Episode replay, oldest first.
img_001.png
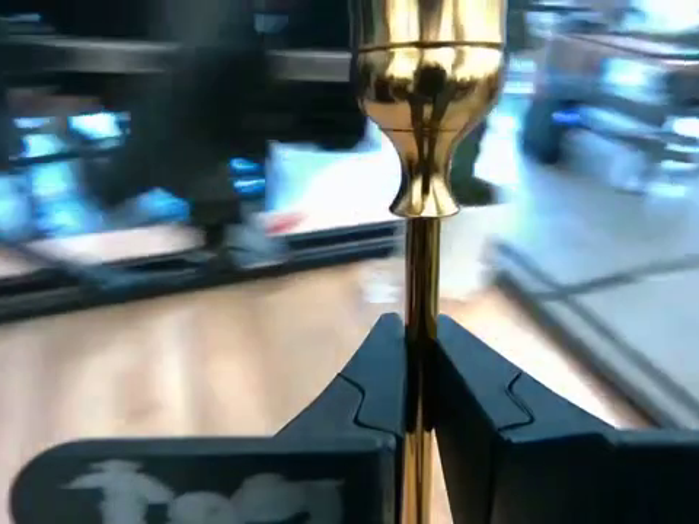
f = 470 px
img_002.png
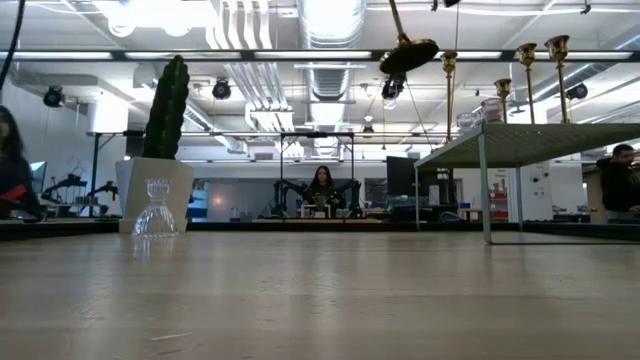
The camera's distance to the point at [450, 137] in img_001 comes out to 8 cm.
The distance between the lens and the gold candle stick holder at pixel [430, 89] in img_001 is 8 cm.
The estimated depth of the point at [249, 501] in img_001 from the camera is 3 cm.
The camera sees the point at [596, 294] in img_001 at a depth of 212 cm.
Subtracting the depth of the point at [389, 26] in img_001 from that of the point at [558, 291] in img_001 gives 205 cm.
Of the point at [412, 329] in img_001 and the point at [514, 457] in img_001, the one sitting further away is the point at [412, 329] in img_001.
